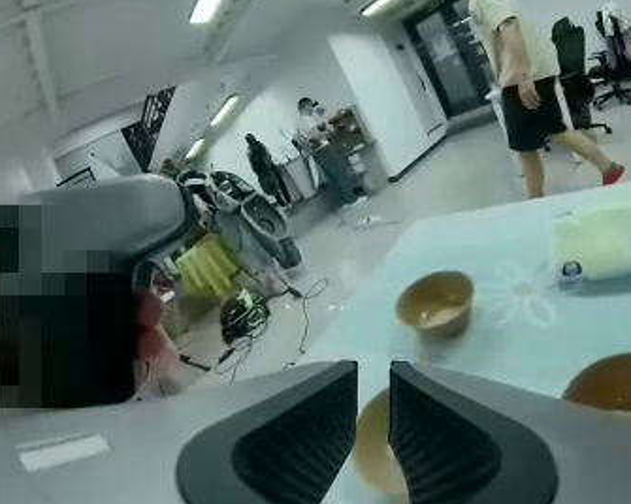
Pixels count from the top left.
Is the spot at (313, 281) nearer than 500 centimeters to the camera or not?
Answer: Yep.
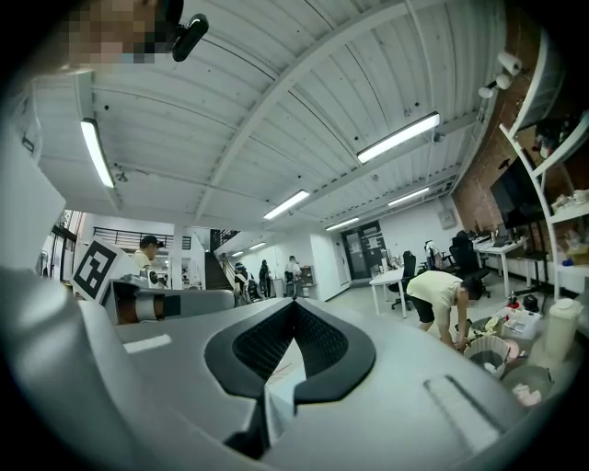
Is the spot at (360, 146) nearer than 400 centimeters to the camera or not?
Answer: Yep.
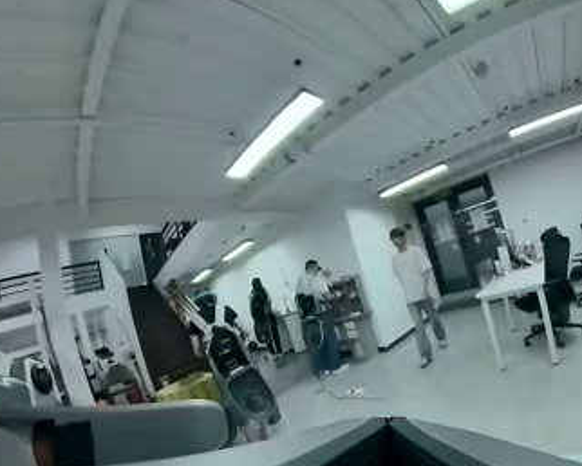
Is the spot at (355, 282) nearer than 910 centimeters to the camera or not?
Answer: Yep.
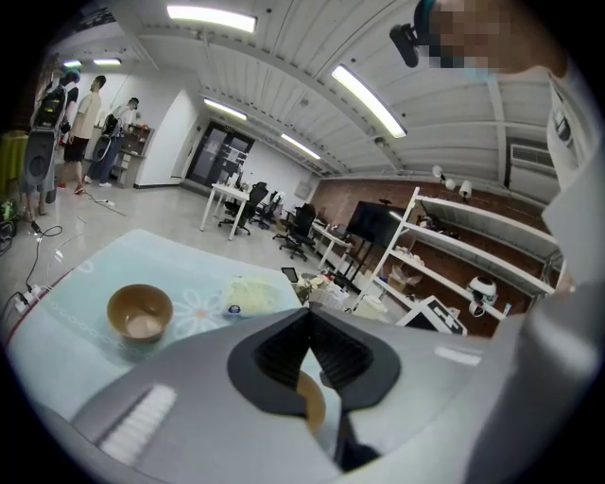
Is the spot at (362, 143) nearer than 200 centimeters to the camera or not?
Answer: Nope.
